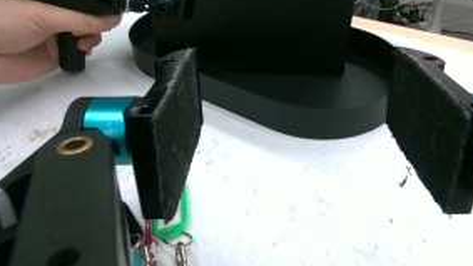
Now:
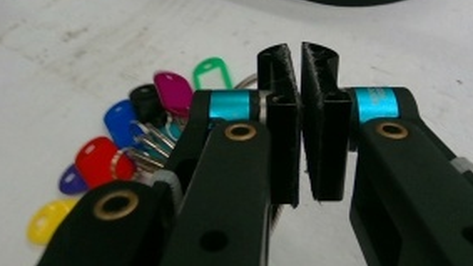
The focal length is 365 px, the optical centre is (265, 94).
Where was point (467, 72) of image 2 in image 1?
[399, 212]
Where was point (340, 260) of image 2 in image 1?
out of view
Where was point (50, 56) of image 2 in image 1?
[13, 154]
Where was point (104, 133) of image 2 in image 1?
hidden
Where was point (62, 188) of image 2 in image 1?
out of view
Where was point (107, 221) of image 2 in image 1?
on the gripper
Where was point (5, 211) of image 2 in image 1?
out of view
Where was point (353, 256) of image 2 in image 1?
out of view
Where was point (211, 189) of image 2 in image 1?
on the gripper
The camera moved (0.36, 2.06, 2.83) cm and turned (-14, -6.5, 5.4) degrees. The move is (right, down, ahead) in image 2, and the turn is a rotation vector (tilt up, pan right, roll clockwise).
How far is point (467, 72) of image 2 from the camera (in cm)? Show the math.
Match in image 1: (399, 212)
Lens distortion: small
Corrected for the turn = (399, 212) rotated by (14, 6.5, -5.4) degrees = (448, 108)
Disparity in y = 108 - 72 = 36 px
Pixels from centre = 108 - 94 = 14 px
Depth = (focal length × move down - pixels from centre × move ahead) / disparity = (365 × 2.06 - 14 × 2.83) / 36 = (751.9 - 39.62) / 36 = 712.28 / 36 = 19.8 cm
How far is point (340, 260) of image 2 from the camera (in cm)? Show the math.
Match in image 1: out of view, so can't triangulate
Depth ≈ 14.3 cm
